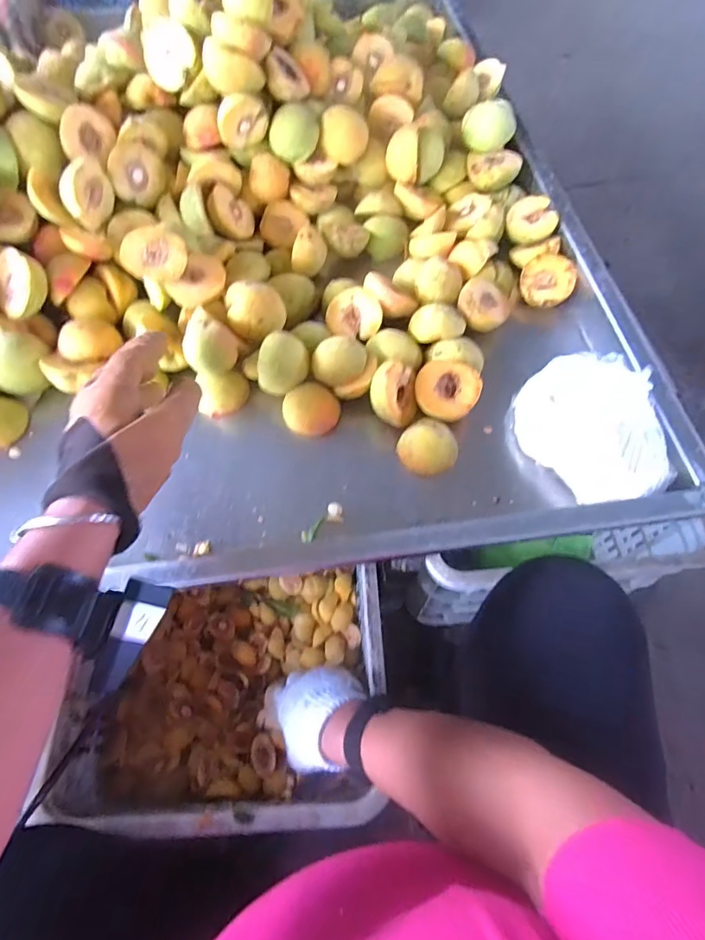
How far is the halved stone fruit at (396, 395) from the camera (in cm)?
47.6
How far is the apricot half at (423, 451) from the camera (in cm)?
45.6
